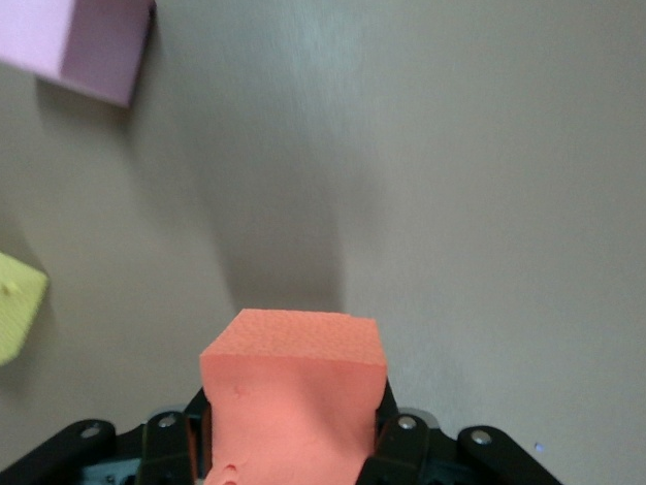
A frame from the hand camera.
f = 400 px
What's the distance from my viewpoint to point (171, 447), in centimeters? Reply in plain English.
Along the camera's viewing axis, point (171, 447) is 9.9 cm out.
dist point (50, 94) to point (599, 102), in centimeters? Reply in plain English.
The direct distance between point (50, 94) and point (599, 102) works out to 31.8 cm.
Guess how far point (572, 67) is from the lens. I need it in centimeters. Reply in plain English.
The z-distance from the camera to point (572, 67) is 22.1 cm.
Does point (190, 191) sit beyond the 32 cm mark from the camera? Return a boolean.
False
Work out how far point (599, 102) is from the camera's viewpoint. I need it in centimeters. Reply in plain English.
From the lens, point (599, 102) is about 22.2 cm away.
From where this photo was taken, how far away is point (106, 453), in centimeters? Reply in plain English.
Measured from the camera, point (106, 453) is 10.5 cm away.
